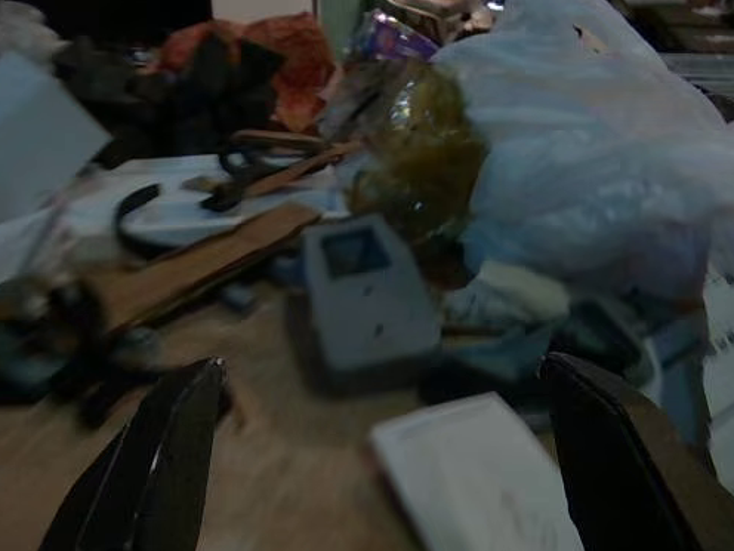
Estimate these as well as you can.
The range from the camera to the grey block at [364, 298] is 244 millimetres.
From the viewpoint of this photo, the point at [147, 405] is 87 millimetres away.
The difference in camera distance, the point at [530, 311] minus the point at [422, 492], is 64 millimetres.
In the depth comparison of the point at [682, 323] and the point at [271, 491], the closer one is the point at [271, 491].
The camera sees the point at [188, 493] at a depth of 83 millimetres.
